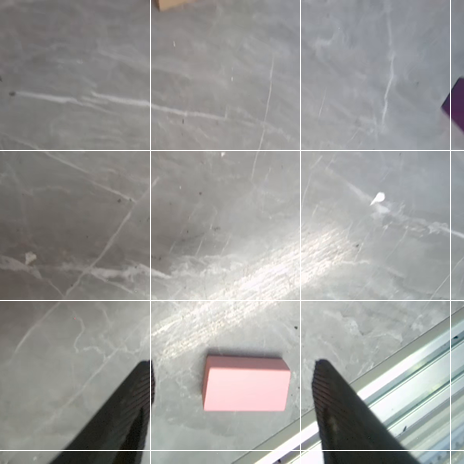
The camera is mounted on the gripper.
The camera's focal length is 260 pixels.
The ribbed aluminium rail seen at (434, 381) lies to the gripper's right.
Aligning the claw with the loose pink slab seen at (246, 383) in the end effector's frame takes 10 millimeters right and 86 millimeters down.
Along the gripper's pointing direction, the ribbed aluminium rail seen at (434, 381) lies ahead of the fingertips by 89 millimeters.
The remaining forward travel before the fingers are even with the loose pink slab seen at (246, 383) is 56 millimeters.
